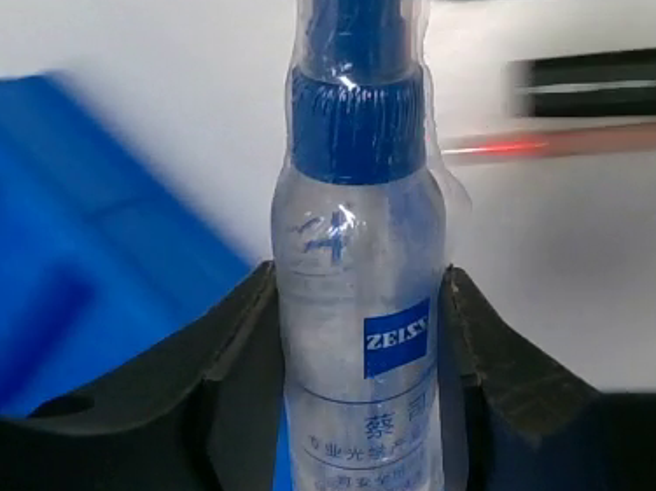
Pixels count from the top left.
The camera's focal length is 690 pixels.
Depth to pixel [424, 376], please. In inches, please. Around 5.3 in.
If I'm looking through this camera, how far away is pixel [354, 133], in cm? Around 10.9 cm.
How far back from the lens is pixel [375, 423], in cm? Around 13.3 cm.
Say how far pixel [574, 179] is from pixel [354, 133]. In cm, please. Around 21.2 cm.
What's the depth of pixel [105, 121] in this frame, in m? Around 0.357 m.
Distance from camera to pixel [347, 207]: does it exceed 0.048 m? Yes.
